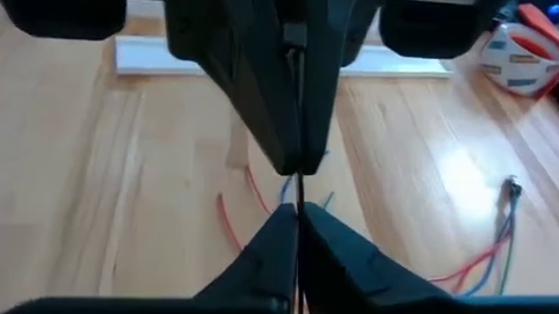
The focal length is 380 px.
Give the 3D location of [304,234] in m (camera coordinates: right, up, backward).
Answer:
(0.006, -0.018, -0.086)

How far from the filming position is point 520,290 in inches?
11.55

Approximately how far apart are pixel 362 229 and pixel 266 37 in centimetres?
23.6

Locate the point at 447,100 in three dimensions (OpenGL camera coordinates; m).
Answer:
(0.194, 0.066, -0.439)

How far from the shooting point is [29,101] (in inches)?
11.75

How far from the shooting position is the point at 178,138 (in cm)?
31.0

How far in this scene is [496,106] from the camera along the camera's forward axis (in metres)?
0.456

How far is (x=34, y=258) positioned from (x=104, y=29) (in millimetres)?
158

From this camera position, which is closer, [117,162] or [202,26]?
[202,26]

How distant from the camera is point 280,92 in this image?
0.087 meters

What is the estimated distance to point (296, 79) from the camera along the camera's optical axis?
9.4 centimetres

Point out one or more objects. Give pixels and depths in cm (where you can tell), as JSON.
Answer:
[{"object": "thin black zip tie", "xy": [299, 202]}, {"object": "small connector", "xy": [512, 188], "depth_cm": 36.4}]

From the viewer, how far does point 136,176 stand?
0.277 metres

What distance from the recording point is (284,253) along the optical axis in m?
0.073

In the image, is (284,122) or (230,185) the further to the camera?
(230,185)

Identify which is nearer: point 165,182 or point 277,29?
point 277,29

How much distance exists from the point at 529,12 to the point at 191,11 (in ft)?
1.869

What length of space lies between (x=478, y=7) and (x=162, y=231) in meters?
0.220
